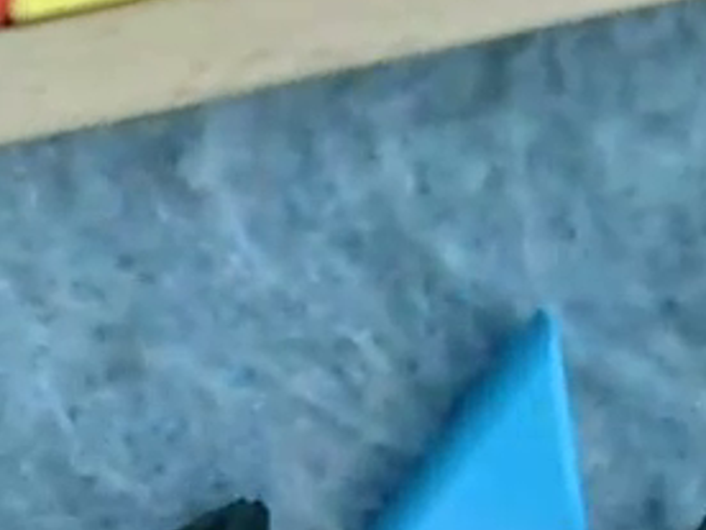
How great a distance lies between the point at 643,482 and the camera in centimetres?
11.9

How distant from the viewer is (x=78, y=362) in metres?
0.11

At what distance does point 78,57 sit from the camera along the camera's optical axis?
0.10m

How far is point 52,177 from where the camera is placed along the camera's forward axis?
0.361 ft

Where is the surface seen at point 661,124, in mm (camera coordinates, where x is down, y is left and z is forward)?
(-13, -29, 111)

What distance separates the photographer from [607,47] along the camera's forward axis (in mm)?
110

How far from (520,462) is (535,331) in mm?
13

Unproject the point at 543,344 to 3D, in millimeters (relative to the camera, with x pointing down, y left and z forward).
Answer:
(8, -18, 111)

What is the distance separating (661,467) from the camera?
0.12 m

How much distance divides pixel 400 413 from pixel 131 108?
41mm

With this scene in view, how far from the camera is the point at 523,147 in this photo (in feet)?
0.36

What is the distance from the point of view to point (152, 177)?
0.11 metres

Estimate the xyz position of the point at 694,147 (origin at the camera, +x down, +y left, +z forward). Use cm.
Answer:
(-1.1, -3.3, 11.2)

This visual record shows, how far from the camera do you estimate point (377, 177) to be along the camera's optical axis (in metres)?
0.11

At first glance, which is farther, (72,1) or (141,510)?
(141,510)

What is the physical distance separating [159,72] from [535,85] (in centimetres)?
3.5

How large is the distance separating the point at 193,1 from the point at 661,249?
0.05 metres

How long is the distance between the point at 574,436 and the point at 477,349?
0.01 metres
